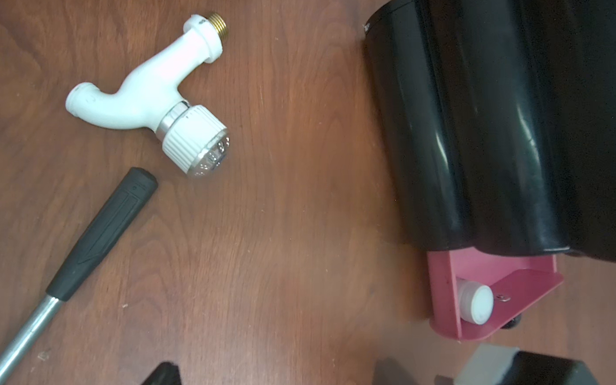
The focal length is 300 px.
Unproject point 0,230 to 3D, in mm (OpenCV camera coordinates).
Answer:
(-165, 19, 143)

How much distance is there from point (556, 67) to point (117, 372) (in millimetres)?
297

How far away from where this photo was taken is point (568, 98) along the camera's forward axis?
0.570ft

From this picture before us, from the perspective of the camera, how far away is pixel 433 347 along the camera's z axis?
0.298 metres

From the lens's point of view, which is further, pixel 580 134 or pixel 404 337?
pixel 404 337

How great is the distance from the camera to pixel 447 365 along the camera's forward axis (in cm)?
30.4

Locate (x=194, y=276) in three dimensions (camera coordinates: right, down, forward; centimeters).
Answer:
(-7.7, 5.3, 19.2)

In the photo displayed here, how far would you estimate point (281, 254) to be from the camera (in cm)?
22.6

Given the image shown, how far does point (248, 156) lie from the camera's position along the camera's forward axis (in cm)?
22.0

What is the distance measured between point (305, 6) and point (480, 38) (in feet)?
0.458

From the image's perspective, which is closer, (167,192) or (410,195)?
(167,192)

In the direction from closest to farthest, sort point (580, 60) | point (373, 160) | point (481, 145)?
point (580, 60)
point (481, 145)
point (373, 160)

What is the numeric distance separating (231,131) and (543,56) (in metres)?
0.194

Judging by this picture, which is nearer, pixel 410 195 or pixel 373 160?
pixel 410 195

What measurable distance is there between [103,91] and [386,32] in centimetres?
21.5

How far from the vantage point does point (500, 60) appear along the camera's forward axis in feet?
0.641

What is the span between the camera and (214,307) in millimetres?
197

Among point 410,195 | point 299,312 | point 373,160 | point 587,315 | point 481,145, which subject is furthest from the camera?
point 587,315

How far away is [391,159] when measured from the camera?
0.910 ft

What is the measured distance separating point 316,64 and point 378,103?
71 mm

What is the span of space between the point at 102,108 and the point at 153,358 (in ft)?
0.471

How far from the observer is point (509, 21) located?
0.628 feet

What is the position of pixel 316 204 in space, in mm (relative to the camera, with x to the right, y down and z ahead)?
(6, 10, 247)
